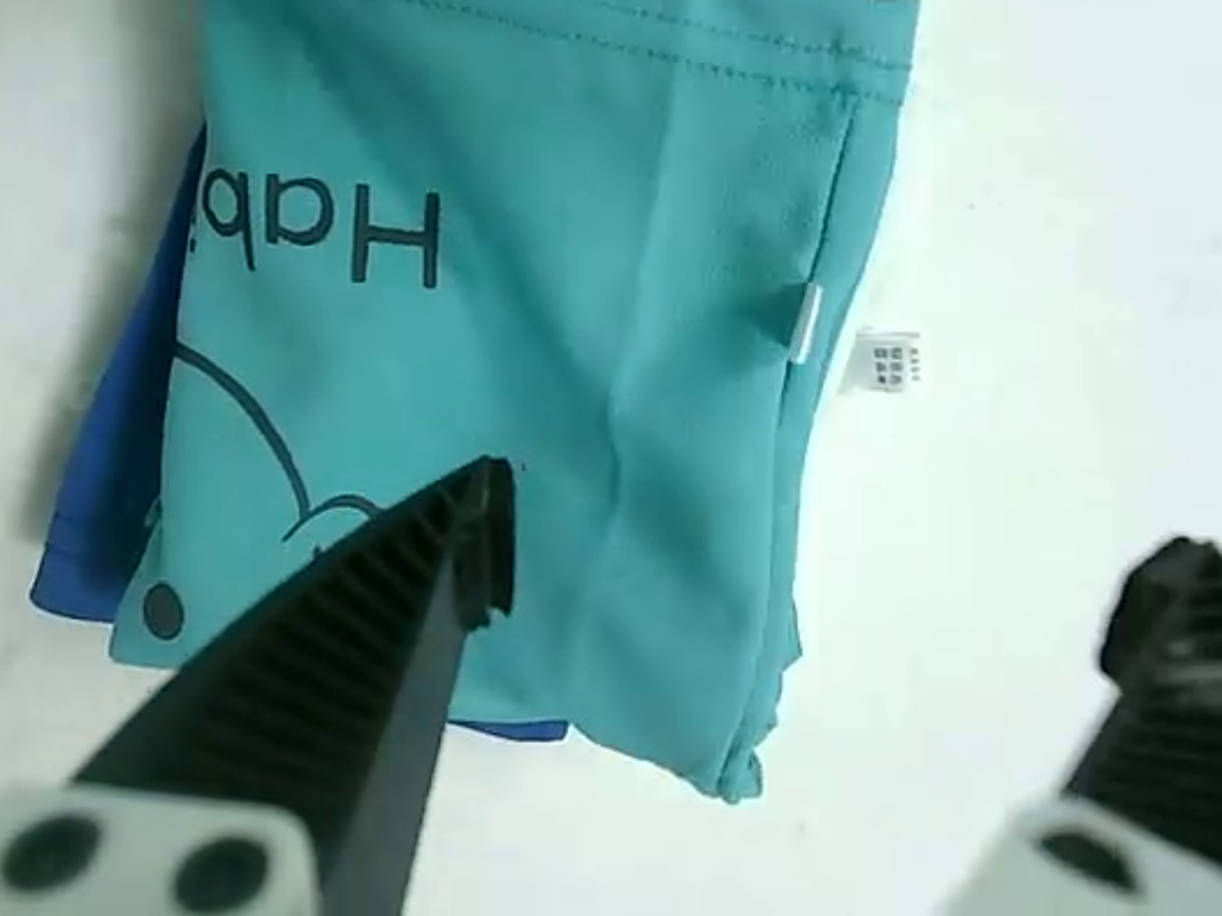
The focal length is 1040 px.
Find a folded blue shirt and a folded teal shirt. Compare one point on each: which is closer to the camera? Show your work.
Folded blue shirt: at (107, 502), depth ≈ 22.2 cm
Folded teal shirt: at (583, 267), depth ≈ 19.7 cm
Comparison: 19.7 < 22.2
Closer to the camera: folded teal shirt
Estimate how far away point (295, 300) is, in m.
0.200
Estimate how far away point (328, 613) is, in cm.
10.3
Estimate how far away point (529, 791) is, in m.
0.283
